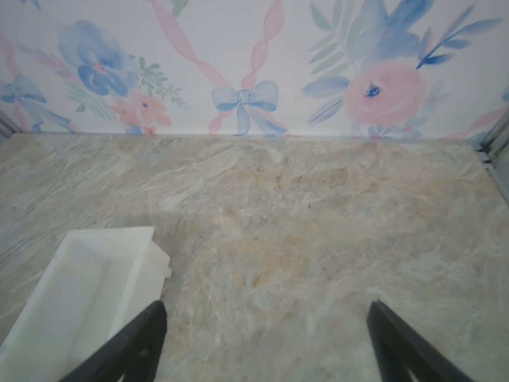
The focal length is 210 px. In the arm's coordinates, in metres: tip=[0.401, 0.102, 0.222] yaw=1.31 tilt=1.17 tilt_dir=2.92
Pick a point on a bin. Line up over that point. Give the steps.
Bin: pixel (77, 281)
Going straight down, the gripper lands at: (289, 358)
Gap right in the image ≈ -0.279 m
Gap up in the image ≈ 0.072 m
Image right, in the arm's axes = (cos(yaw), sin(yaw)) = (cos(1.31), sin(1.31)) = (0.258, 0.966)
Image up, in the arm's axes = (-sin(yaw), cos(yaw)) = (-0.966, 0.258)
Move = gap right × image right + gap up × image up = -0.279 × (0.258, 0.966) + 0.072 × (-0.966, 0.258) = (-0.142, -0.251) m
Target = tip + move = (0.401, 0.102) + (-0.142, -0.251) = (0.259, -0.149) m
Length of the move = √((-0.142)² + (-0.251)²) = 0.288 m
Lined up to begin with (within 0.02 m)? 0.288 ≥ 0.02, so no
